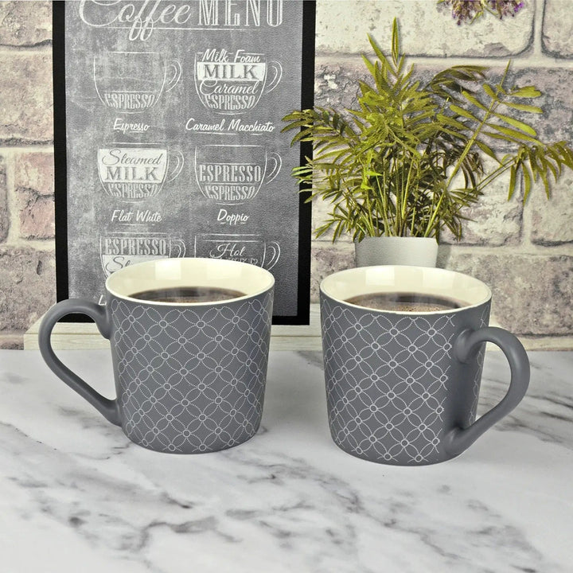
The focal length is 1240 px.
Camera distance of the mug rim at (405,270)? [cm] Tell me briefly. Close to 74.6 cm.
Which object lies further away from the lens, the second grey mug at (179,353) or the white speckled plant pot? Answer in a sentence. The white speckled plant pot is deeper.
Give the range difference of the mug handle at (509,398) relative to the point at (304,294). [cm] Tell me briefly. -21.1 cm.
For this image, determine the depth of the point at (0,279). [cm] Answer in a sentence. Its depth is about 89.4 cm.
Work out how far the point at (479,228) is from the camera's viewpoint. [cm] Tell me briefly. Roughly 89.0 cm from the viewpoint.
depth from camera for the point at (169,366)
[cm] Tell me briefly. 68.8 cm, roughly.
